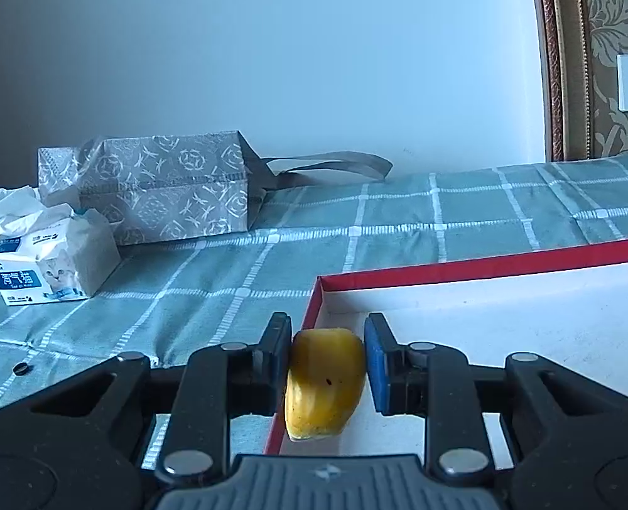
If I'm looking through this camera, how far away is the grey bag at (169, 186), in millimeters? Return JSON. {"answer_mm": 537}
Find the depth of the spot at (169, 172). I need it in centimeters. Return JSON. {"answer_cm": 53.1}
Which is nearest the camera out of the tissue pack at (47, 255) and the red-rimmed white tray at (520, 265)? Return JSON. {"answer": "red-rimmed white tray"}
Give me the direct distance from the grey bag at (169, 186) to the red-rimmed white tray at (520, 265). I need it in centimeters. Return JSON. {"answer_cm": 39.5}
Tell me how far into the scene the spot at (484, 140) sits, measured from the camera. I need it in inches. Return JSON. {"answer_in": 28.2}
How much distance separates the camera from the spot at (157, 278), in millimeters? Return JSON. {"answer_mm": 484}
